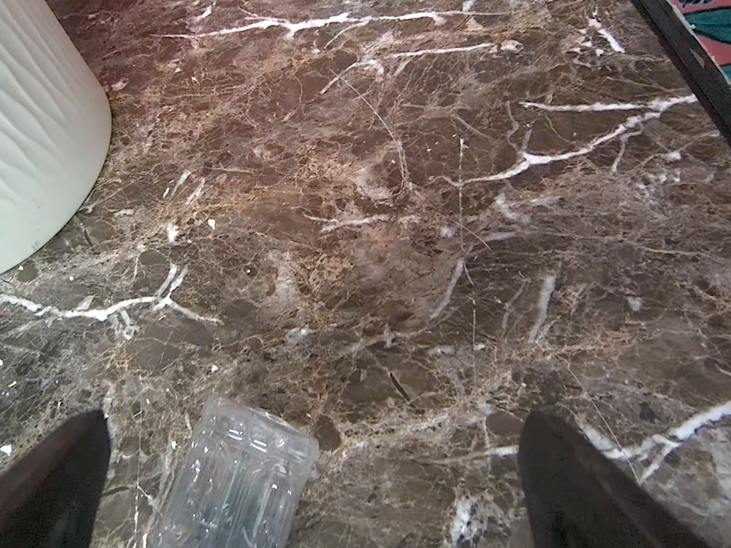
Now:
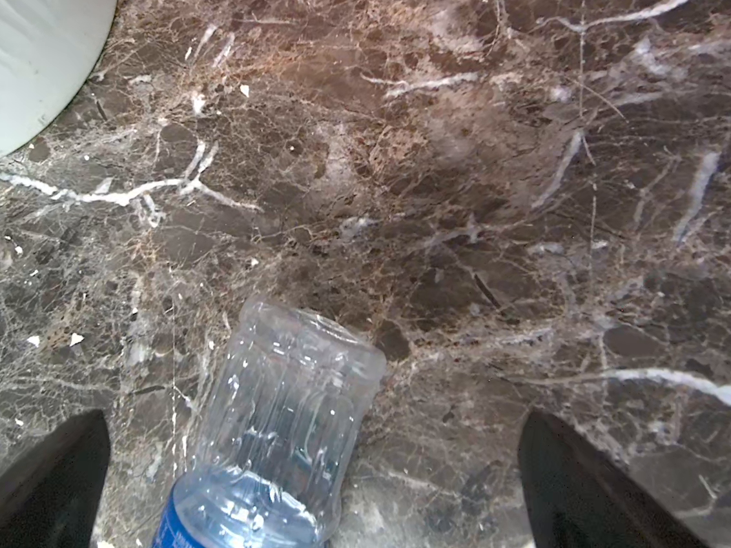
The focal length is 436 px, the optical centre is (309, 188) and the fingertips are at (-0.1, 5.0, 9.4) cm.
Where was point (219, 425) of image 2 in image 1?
[181, 511]
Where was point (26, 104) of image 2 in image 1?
[25, 232]
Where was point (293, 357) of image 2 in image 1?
[246, 442]
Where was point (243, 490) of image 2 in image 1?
out of view
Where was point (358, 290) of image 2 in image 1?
[299, 390]
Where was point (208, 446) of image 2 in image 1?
[170, 532]
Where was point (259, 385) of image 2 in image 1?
[218, 468]
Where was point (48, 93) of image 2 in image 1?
[44, 223]
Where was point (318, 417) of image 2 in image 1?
[266, 501]
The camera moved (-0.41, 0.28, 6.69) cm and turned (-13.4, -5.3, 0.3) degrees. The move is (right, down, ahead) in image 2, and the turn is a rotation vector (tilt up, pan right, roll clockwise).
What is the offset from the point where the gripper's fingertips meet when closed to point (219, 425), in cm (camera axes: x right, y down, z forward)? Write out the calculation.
In image 1: (181, 511)
Lens distortion: small, but non-square pixels can throw off triangulation
Estimated depth ≈ 15.9 cm
Right of the camera ≈ -3.3 cm
Down from the camera ≈ 8.0 cm
Offset = (right, down, depth) - fingertips = (-3.3, 8.0, 15.9) - (-0.1, 5.0, 9.4) = (-3.2, 3.0, 6.5) cm
Between the fingers? no
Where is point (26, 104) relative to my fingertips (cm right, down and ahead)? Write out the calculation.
In image 1: (25, 232)
Lens distortion: small
With the camera's turn undone = (25, 232) rotated by (13.4, 5.3, -0.3) degrees = (79, 131)
Disparity in x = 79 - 26 = 53 px
Pixels from centre = 79 - 309 = -230 px
Depth = (focal length · move right - pixels from centre · move ahead) / disparity = (436 · (-0.41) - (-230) · 6.69) / 53 = (-178.76 - (-1538.7)) / 53 = 1359.94 / 53 = 25.7 cm
Right of the camera ≈ -16.7 cm
Down from the camera ≈ -4.7 cm
Offset = (right, down, depth) - fingertips = (-16.7, -4.7, 25.7) - (-0.1, 5.0, 9.4) = (-16.6, -9.7, 16.3) cm
Between the fingers? no
